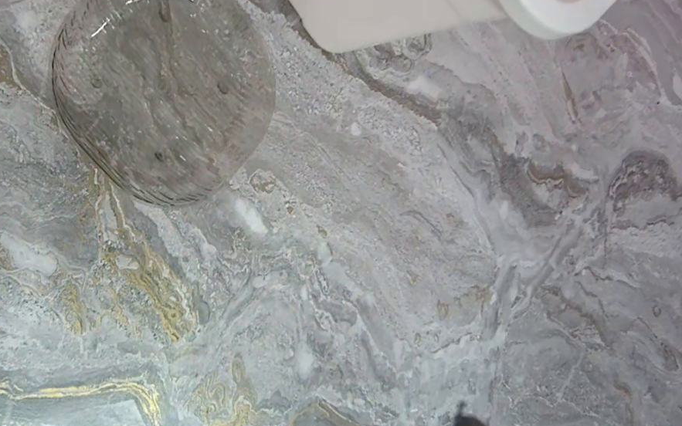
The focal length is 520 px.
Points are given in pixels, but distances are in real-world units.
Prompt: Report the point-to-point distance between the point at (x=231, y=104) and the point at (x=465, y=145).
Response: roughly 0.231 metres

Prompt: I'm trying to figure out if the point at (x=76, y=343) or the point at (x=465, y=99) is closer to the camera. Which?
Response: the point at (x=76, y=343)

Prompt: Roughly how far is the point at (x=76, y=343) from the point at (x=605, y=220) in the actual scene?
Response: roughly 0.534 metres

